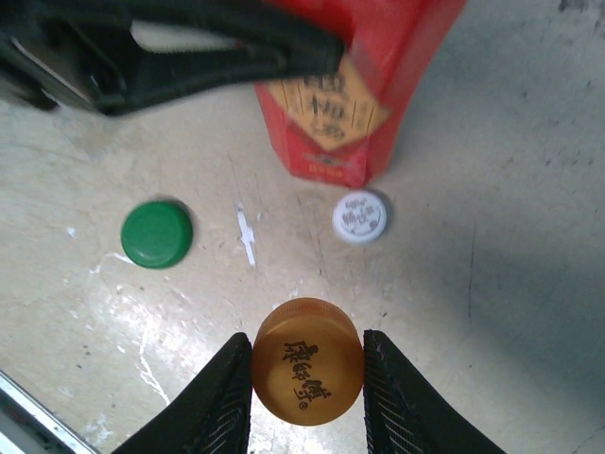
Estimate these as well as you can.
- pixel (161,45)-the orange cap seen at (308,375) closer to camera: the orange cap seen at (308,375)
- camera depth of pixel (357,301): 21.0 centimeters
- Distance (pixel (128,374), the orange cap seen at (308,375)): 16.7 centimeters
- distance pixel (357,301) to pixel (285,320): 12.1 centimeters
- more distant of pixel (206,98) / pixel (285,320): pixel (206,98)
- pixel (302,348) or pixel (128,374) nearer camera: pixel (302,348)
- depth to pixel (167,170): 22.7 centimeters
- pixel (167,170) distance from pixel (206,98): 5.1 centimeters
